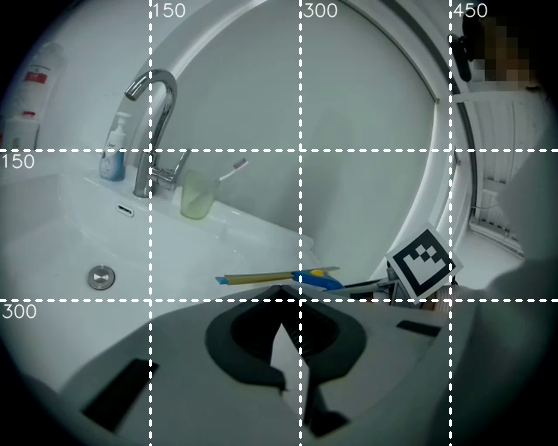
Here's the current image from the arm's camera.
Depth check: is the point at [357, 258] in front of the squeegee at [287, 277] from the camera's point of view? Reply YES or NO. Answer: NO
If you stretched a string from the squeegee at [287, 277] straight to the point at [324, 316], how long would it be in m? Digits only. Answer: 0.160
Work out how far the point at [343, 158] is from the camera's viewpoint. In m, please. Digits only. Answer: 0.513
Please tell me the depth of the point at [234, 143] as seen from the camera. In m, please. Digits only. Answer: 0.410
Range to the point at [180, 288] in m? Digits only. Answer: 0.224
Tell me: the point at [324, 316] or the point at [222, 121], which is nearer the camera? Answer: point at [324, 316]
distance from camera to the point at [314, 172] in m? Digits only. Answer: 0.507
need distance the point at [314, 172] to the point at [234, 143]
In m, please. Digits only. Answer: 0.323
